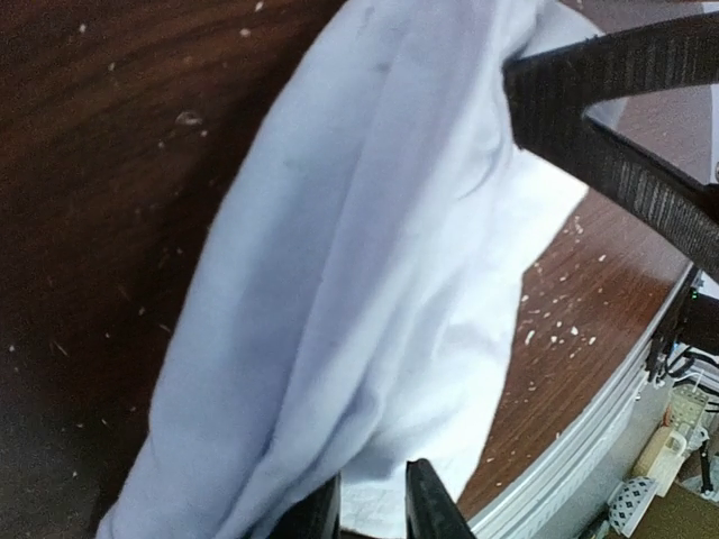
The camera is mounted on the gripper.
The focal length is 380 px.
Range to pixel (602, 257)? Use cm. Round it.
17
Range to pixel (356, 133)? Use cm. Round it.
7
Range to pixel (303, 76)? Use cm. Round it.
7
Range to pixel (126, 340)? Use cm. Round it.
7
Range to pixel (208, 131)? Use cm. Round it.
7
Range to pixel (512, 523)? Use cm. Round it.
22
